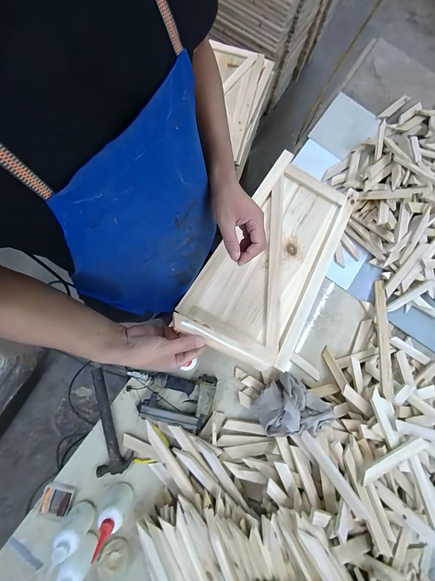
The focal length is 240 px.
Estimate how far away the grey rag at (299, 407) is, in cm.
61.3
